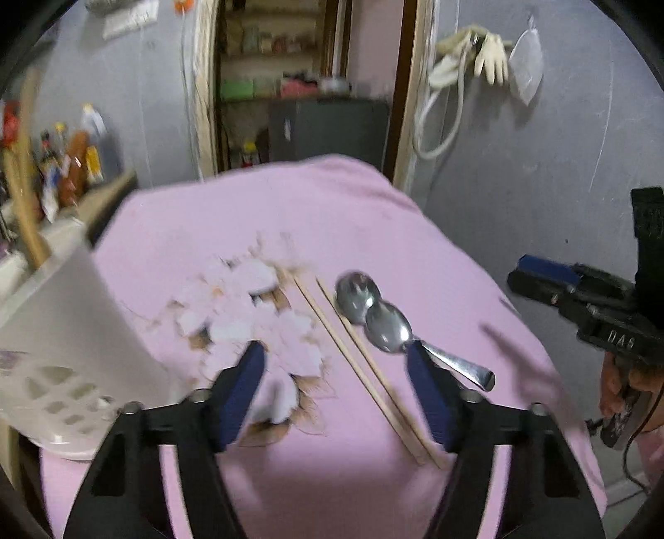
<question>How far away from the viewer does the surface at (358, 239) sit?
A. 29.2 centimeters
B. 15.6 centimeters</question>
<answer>A</answer>
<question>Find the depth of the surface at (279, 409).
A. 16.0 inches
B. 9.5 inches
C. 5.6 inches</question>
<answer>C</answer>
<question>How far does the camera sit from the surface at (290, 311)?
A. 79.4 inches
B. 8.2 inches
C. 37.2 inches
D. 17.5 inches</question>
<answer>B</answer>
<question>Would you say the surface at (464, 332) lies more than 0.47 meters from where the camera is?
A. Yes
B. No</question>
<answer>B</answer>
